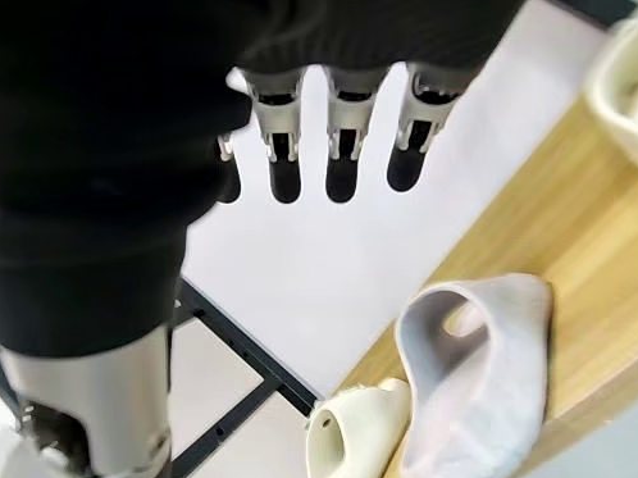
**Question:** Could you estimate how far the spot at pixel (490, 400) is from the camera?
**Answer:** 18.7cm or so.

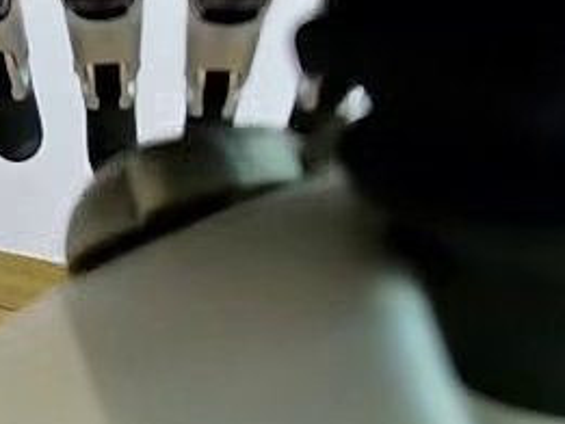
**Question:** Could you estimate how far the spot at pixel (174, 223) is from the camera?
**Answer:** 7.1cm or so.

